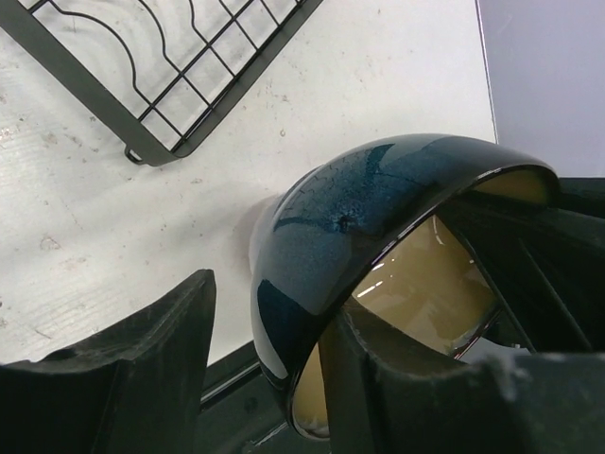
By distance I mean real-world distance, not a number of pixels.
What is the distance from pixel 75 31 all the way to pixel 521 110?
663mm

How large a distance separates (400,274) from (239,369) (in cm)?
24.3

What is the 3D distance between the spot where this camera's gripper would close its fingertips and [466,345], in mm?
102

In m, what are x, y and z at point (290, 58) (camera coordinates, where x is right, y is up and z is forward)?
(-0.012, 0.166, 0.403)

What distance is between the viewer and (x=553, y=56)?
63.3cm

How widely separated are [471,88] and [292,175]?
0.359 m

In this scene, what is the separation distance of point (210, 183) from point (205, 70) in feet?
0.314

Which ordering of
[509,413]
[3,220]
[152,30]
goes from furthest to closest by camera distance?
1. [152,30]
2. [3,220]
3. [509,413]

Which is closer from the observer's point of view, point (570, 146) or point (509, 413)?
point (509, 413)

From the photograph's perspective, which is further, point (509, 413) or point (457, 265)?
point (457, 265)

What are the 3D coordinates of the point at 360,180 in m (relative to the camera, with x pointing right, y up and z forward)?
(0.016, 0.013, 0.118)

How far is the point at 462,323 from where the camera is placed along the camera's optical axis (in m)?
0.190

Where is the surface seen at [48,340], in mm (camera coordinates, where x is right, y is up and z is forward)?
(-179, -80, 275)

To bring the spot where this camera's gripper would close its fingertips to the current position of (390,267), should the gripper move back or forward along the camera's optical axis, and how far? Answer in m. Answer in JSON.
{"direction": "forward", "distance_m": 0.037}

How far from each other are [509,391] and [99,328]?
1.050ft

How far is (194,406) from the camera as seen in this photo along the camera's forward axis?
106 mm

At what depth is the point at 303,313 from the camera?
106 millimetres

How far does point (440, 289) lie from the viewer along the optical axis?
18.9cm

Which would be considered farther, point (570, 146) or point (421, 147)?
point (570, 146)

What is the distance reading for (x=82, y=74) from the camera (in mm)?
224

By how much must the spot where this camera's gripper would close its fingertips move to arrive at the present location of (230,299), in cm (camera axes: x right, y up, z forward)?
(-5.2, -4.7, 21.8)

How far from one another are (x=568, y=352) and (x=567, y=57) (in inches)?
24.52

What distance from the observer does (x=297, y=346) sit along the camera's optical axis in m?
0.106

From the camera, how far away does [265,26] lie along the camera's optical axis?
38.3cm

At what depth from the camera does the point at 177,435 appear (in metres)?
0.088

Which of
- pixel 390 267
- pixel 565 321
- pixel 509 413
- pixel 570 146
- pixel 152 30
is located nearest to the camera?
pixel 509 413

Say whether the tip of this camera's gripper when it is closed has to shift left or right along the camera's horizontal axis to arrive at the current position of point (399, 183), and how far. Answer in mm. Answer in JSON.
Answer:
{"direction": "right", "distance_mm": 40}
